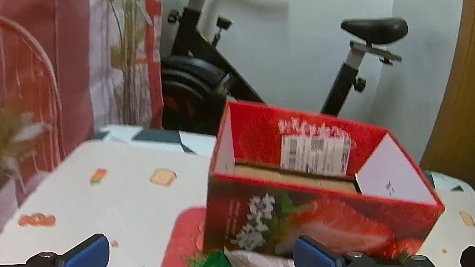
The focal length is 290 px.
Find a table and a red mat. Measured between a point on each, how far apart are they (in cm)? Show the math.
Table: pixel (127, 201), depth ≈ 45.6 cm
Red mat: pixel (181, 249), depth ≈ 38.5 cm
Offset across the image ≈ 10.6 cm
Depth offset = 45.6 - 38.5 = 7.1 cm
Distance = sqrt(offset across the image^2 + depth offset^2) = sqrt(10.6^2 + 7.1^2) = 12.8 cm
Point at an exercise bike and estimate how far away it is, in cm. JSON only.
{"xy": [208, 52], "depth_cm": 98.1}
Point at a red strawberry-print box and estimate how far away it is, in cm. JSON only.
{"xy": [320, 193], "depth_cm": 29.5}
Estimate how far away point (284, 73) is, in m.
1.22
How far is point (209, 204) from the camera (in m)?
0.33
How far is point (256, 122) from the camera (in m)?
0.50
